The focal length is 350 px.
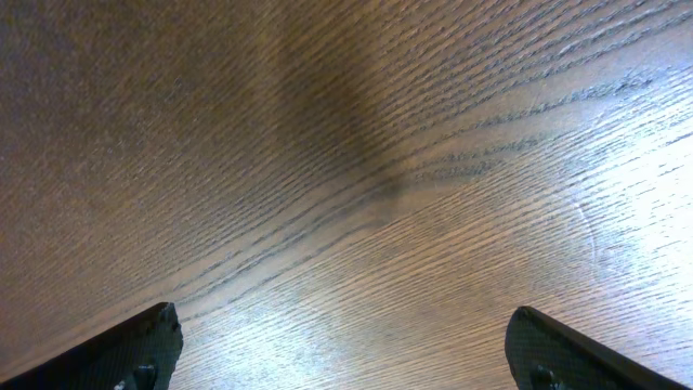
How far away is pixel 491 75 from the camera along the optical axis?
114mm

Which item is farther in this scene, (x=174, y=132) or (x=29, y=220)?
(x=29, y=220)

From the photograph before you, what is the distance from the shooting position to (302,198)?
0.147 metres

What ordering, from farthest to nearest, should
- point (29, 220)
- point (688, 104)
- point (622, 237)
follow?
point (29, 220), point (622, 237), point (688, 104)

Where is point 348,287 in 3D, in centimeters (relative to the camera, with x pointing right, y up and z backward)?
(0.2, -4.4, -16.3)

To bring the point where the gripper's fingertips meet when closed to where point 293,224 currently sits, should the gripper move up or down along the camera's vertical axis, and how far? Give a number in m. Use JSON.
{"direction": "up", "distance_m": 0.021}

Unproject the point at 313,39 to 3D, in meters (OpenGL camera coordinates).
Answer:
(-0.010, 0.053, -0.119)

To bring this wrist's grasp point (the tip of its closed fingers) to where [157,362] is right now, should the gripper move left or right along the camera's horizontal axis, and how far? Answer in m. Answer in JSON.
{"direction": "left", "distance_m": 0.044}

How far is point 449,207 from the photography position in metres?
0.137

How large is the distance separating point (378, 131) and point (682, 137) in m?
0.097

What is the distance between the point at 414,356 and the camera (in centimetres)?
17.5

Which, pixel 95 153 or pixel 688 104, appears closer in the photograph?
pixel 688 104

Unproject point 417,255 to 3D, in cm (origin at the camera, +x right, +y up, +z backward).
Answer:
(3.1, -2.6, -14.9)

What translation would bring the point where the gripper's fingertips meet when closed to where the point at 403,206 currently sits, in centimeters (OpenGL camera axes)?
(2.4, 3.0, -4.5)

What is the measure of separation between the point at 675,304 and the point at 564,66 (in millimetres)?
107

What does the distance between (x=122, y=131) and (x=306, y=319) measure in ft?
0.396

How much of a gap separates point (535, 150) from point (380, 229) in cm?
6.4

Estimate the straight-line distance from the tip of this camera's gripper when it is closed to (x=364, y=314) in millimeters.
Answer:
78

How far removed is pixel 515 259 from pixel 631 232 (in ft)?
0.134

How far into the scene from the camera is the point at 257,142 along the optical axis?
140 millimetres

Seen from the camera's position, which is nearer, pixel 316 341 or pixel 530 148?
pixel 530 148

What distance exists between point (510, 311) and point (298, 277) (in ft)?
0.315

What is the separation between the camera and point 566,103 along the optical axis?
0.372 ft

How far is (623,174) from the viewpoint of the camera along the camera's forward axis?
12.0cm

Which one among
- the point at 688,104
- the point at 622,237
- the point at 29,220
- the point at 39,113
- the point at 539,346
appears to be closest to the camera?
the point at 539,346

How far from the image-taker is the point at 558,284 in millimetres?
142

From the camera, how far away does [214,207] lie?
0.516 ft
